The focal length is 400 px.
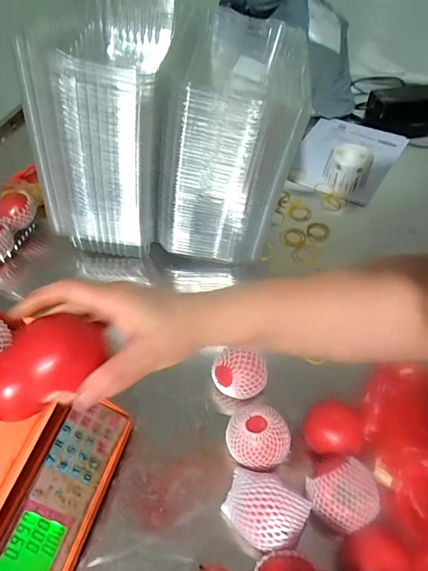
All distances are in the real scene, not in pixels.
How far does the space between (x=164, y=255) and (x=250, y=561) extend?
0.480 m

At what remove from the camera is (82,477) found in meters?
0.437

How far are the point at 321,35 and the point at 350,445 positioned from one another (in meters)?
0.937

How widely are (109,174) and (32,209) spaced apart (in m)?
0.272

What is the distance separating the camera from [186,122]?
50.0 cm

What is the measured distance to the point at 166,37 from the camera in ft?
2.059

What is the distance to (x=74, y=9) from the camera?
0.640 metres

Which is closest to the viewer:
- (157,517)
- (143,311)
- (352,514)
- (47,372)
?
(47,372)

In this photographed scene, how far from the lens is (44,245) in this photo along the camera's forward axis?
798 millimetres

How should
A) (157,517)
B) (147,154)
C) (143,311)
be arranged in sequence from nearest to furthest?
1. (143,311)
2. (157,517)
3. (147,154)

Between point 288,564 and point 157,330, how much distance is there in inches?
10.63

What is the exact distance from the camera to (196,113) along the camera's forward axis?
0.490 m

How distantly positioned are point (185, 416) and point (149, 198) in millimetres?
323

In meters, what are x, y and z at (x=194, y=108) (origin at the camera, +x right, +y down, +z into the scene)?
(-0.024, -0.215, 0.486)

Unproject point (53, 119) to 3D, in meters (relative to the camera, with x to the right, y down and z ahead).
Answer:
(-0.210, -0.217, 0.522)

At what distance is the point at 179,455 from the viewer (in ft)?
1.626

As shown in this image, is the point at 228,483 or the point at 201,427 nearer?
the point at 228,483

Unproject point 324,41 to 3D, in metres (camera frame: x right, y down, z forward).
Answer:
(0.262, -0.574, 0.942)

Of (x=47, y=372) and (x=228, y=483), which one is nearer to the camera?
(x=47, y=372)

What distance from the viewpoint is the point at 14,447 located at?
388 millimetres

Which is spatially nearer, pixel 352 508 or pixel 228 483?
pixel 352 508

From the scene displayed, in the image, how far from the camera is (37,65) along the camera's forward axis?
47.4 centimetres

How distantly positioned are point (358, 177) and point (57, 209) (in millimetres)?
577
